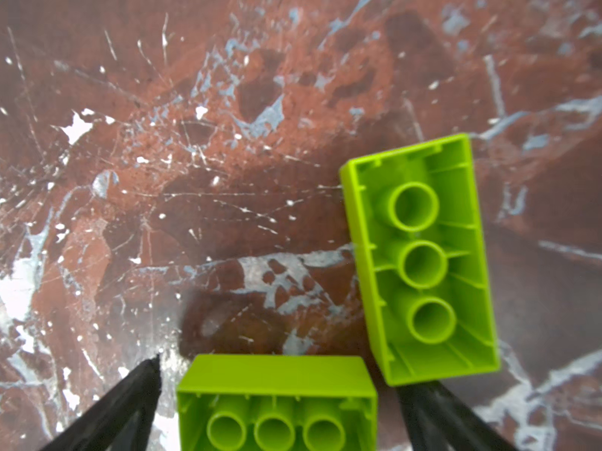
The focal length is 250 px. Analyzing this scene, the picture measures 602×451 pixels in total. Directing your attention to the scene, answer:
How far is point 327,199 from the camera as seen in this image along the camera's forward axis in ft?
0.319

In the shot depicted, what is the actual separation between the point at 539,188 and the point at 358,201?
0.070 meters

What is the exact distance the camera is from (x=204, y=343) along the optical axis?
0.102 metres

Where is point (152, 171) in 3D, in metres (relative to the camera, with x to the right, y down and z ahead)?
(-0.059, -0.020, 0.095)

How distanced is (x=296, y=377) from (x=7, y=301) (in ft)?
0.426

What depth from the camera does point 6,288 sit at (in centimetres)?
9.9

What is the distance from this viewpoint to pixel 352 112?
9.5 centimetres

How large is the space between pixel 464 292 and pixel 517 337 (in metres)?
0.040

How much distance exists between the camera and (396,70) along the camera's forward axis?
9.4cm

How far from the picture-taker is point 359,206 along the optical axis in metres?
0.075

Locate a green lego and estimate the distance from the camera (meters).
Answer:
[277,401], 0.086 meters

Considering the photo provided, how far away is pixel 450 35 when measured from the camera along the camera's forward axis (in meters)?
0.093

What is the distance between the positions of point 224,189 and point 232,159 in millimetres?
11

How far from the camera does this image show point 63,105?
0.093m

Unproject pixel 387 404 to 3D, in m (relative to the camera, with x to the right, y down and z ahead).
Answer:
(0.034, 0.067, 0.105)
